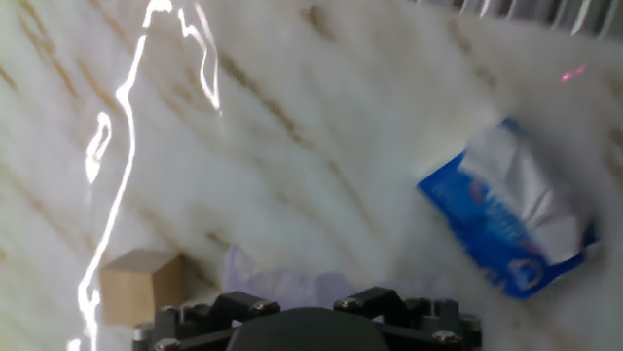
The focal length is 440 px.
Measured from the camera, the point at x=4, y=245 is 372 millimeters away.
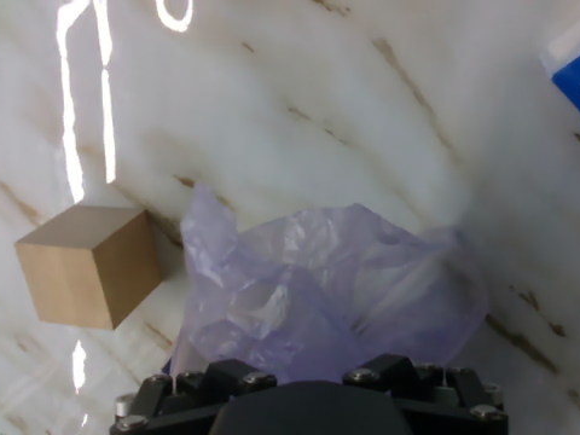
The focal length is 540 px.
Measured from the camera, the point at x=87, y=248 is 334 millimeters away.
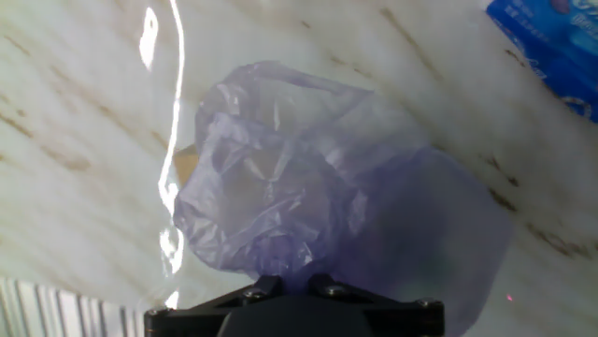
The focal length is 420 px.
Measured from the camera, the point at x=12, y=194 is 616 millimeters away.
